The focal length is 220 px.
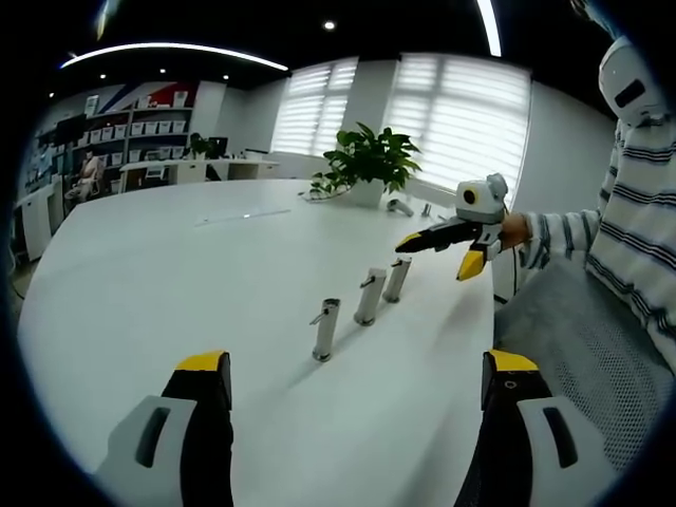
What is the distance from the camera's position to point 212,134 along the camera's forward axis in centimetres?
371.6

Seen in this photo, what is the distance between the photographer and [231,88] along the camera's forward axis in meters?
3.515

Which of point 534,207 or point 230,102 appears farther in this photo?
point 230,102

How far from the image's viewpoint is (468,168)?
202.6 cm

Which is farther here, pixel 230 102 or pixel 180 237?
pixel 230 102

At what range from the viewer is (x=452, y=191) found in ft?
7.041

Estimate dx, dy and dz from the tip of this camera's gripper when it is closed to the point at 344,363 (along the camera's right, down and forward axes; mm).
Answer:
(-11, 40, 76)

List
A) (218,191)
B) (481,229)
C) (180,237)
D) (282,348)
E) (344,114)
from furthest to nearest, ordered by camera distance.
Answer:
(344,114), (218,191), (180,237), (481,229), (282,348)

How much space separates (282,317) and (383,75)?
3201mm

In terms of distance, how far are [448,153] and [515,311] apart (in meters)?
2.327

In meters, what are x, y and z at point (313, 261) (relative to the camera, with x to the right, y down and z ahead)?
(-0.065, 0.006, 0.366)

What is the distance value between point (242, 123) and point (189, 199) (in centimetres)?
508.7

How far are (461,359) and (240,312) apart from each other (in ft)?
0.838

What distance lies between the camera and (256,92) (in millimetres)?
3714

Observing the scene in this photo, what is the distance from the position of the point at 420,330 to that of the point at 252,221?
1.407 ft

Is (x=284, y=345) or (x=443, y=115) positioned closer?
(x=284, y=345)

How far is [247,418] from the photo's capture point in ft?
0.382

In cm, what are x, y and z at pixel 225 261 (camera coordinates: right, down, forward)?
(-19.3, 0.6, 30.0)

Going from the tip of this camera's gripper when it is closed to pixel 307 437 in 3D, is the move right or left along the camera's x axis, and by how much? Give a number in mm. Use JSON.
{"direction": "left", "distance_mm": 35}

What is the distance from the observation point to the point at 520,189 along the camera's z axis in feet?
5.729

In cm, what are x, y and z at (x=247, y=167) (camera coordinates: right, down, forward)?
(-161.7, -139.0, 296.7)

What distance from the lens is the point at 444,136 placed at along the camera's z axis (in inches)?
81.63

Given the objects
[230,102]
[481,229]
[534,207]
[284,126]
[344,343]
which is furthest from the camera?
[230,102]

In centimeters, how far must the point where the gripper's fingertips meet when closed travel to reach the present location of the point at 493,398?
7.5

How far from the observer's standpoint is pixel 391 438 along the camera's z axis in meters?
0.125

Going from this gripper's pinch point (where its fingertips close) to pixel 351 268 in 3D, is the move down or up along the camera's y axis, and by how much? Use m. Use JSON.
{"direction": "up", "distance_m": 0.040}

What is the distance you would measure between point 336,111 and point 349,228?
3064 millimetres
